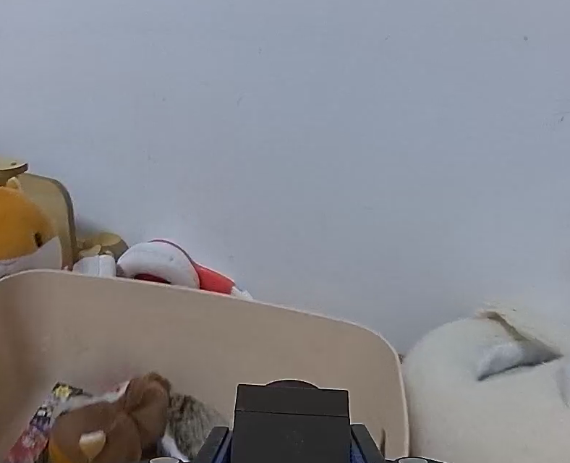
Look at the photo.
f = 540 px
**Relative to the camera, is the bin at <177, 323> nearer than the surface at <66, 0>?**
yes

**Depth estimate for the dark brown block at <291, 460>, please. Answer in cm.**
approximately 11.7 centimetres

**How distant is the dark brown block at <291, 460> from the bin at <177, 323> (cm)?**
approximately 26.9 centimetres

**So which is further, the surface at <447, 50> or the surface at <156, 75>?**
the surface at <156, 75>

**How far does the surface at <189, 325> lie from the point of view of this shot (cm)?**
approximately 37.3 centimetres

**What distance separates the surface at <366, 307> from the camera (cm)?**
approximately 52.0 centimetres

